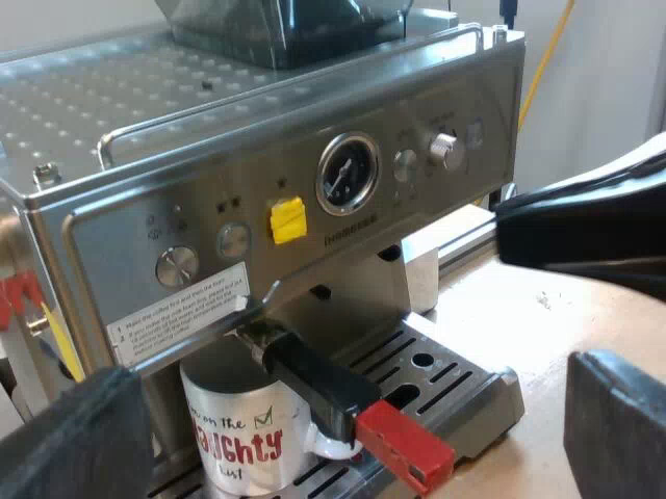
Which way, leftward or rightward in the camera's view, must the mug be slid to knock into the red-ended handle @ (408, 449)?
Options: leftward | rightward
rightward
To narrow the gap between the mug and the red-ended handle by nudging only the red-ended handle, which side of the red-ended handle do you touch, left or right, in the camera's view?
Options: left | right
right
